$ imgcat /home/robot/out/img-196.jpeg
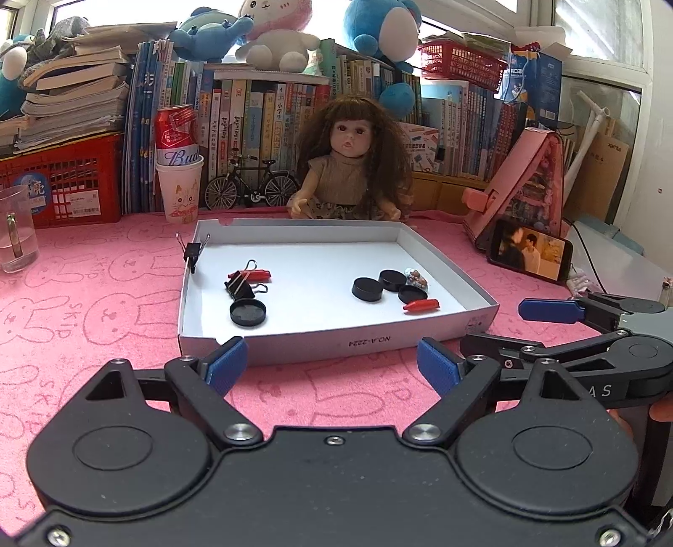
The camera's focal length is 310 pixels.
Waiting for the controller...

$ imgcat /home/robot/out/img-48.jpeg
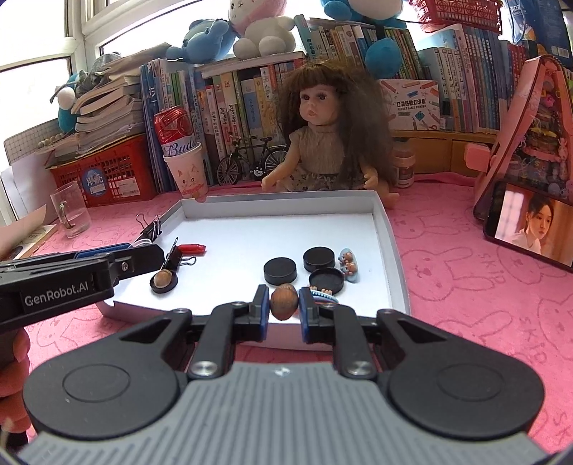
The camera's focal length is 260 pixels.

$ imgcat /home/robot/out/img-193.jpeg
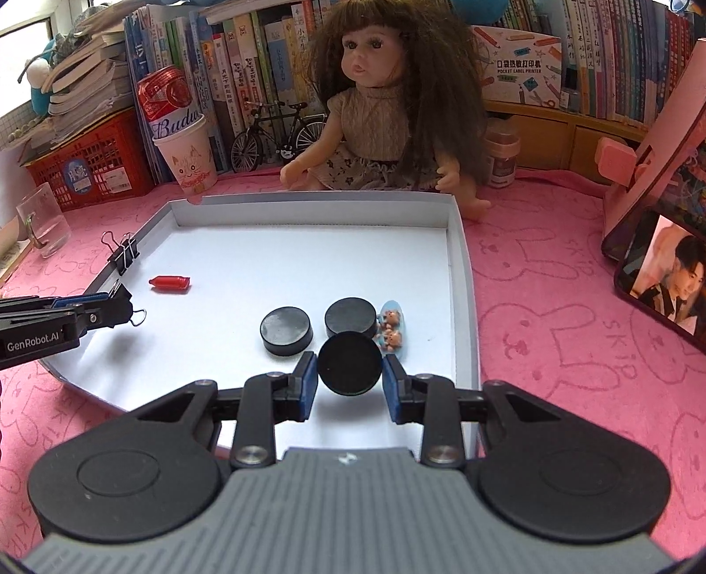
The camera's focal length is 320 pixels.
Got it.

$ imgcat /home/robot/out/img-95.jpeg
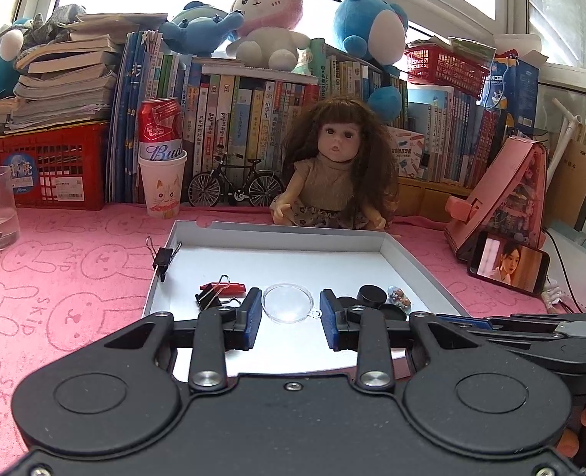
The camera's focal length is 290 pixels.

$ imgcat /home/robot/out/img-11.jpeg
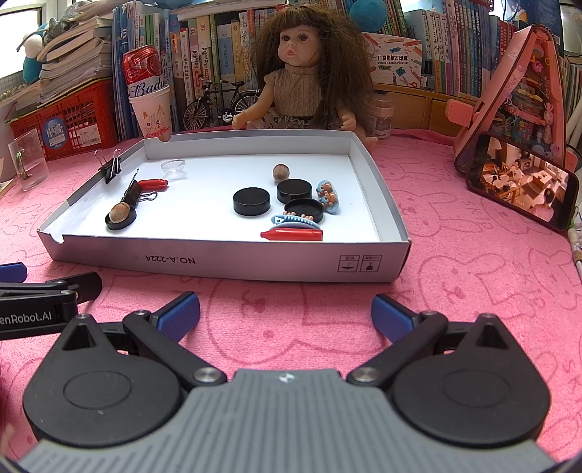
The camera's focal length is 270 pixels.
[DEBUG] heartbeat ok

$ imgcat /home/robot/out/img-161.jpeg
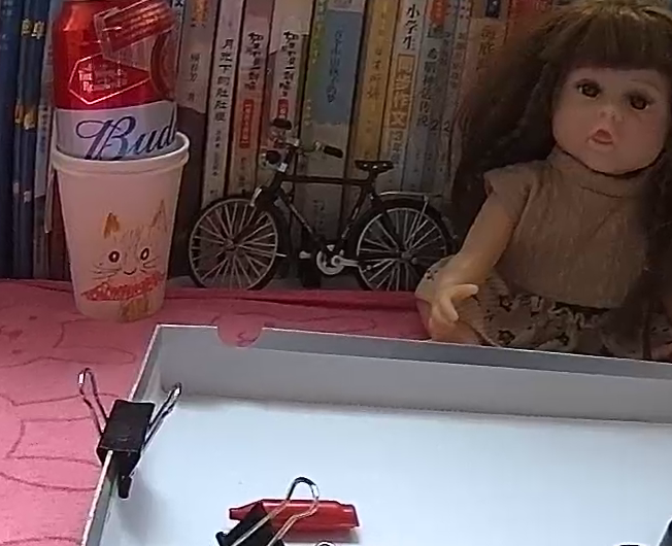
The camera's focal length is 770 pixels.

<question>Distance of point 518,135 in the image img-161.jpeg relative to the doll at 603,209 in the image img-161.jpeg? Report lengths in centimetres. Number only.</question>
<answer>6.4</answer>
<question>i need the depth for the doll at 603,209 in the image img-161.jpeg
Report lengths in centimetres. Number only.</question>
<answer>41.9</answer>
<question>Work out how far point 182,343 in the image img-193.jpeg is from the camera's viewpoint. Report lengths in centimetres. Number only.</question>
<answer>21.5</answer>
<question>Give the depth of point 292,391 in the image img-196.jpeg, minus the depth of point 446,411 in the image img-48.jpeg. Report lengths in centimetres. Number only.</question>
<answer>17.8</answer>
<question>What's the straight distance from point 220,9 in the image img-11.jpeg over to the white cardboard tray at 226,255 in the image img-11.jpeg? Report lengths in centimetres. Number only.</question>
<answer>46.9</answer>
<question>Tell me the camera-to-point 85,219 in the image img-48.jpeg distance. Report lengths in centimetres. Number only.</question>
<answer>45.8</answer>
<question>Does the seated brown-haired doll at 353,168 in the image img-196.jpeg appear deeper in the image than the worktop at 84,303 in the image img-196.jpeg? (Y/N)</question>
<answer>Y</answer>
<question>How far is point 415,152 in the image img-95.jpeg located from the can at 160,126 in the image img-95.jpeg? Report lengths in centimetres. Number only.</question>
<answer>48.5</answer>
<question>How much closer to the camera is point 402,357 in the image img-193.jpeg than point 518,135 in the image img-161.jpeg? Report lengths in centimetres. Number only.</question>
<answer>23.7</answer>
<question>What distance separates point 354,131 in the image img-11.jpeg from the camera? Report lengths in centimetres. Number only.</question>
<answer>35.2</answer>
